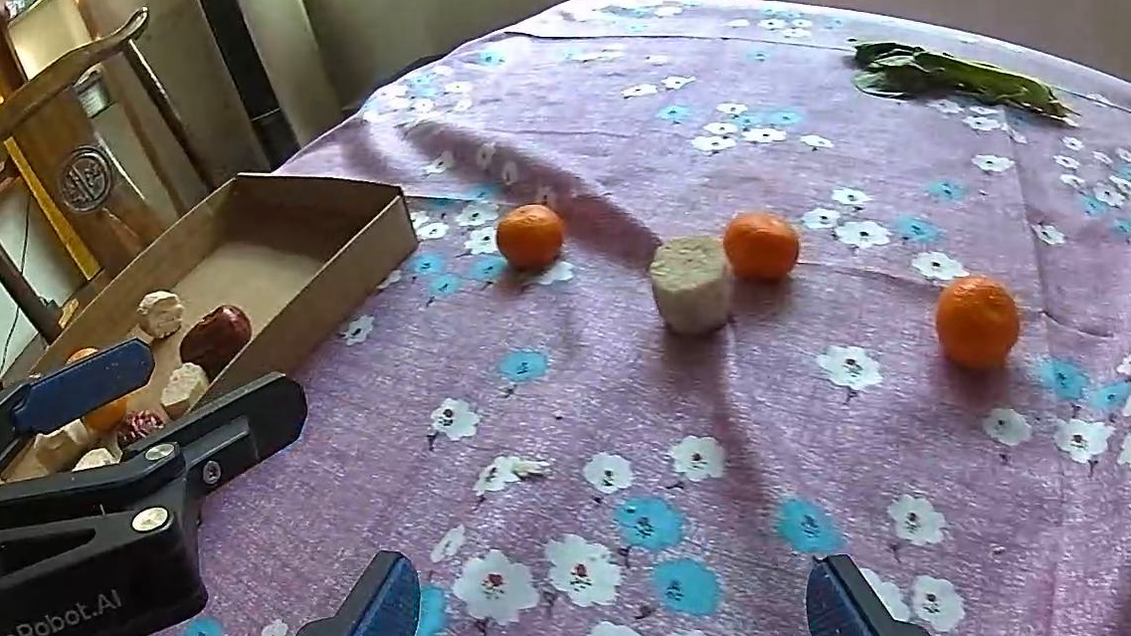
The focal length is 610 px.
> If I put my fingers on the left side of the orange seen at (x=976, y=318), from the camera's view, are they between the orange seen at (x=976, y=318) and the tangerine seen at (x=528, y=232)?
Options: yes | no
yes
> Pushing the shallow cardboard tray seen at (x=296, y=250) rightward: does that bring it nearer the image centre?
Options: no | yes
yes
